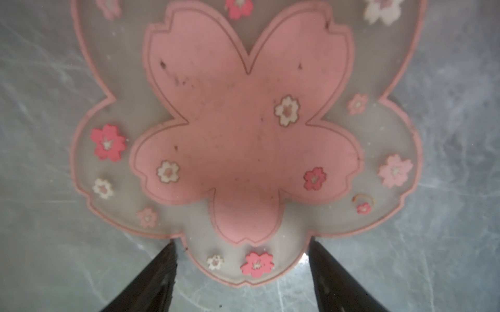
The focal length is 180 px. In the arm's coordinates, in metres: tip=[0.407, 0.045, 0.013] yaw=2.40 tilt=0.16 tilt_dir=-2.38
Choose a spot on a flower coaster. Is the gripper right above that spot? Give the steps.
Flower coaster: pixel (243, 135)
Spot straight below the gripper: (242, 250)
Gap right in the image: about 0.001 m
Gap up in the image: about 0.060 m
Image right, in the arm's axes = (cos(yaw), sin(yaw)) = (cos(2.40), sin(2.40)) = (-0.737, 0.675)
Image up, in the arm's axes = (-sin(yaw), cos(yaw)) = (-0.675, -0.737)
Move = gap right * image right + gap up * image up = 0.001 * (-0.737, 0.675) + 0.060 * (-0.675, -0.737) = (-0.041, -0.044) m
Goal = tip + move = (0.407, 0.045) + (-0.041, -0.044) = (0.366, 0.001) m
Distance to move = sqrt((-0.041)^2 + (-0.044)^2) = 0.060 m
Lined up (within 0.02 m)? 0.060 >= 0.02, so no
